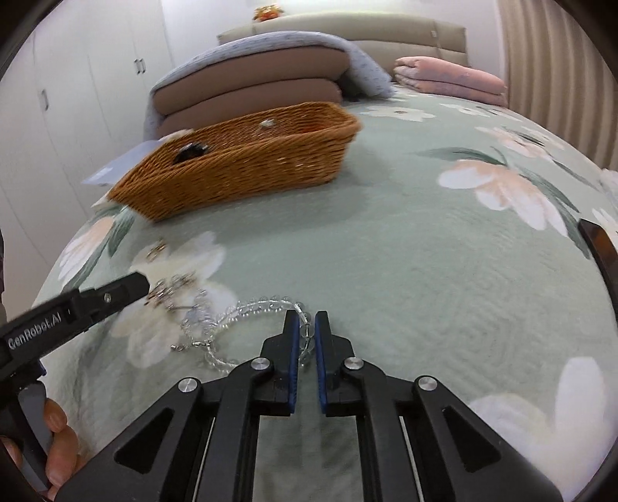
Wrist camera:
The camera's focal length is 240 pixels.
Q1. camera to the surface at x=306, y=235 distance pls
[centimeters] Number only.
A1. 18.4

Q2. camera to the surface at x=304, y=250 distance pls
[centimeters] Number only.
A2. 17.3

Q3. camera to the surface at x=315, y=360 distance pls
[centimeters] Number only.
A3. 11.4

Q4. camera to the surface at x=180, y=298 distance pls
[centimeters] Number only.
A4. 15.6

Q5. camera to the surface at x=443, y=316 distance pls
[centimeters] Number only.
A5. 11.8

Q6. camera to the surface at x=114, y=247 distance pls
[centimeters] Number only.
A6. 22.8

